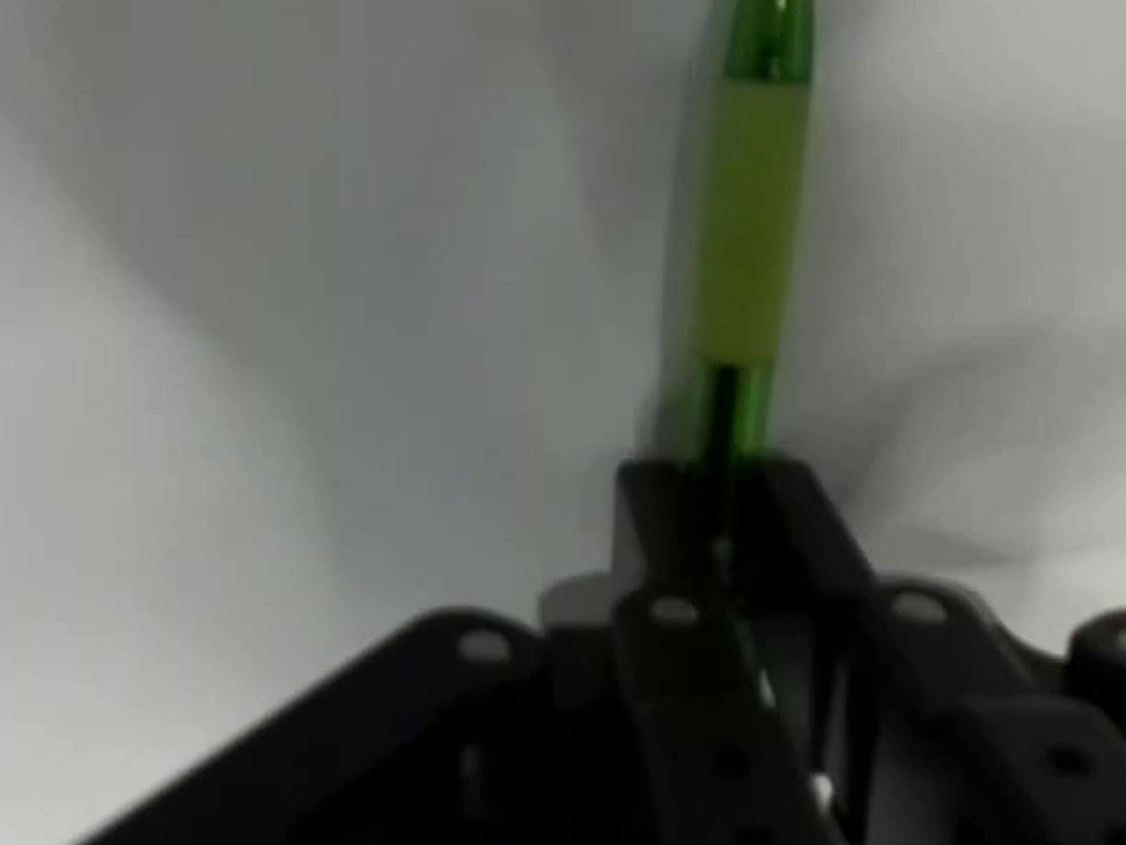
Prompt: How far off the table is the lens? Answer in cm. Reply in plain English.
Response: It's 15.4cm up.

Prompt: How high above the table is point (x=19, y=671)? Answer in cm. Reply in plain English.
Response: Its height is 0.0cm.

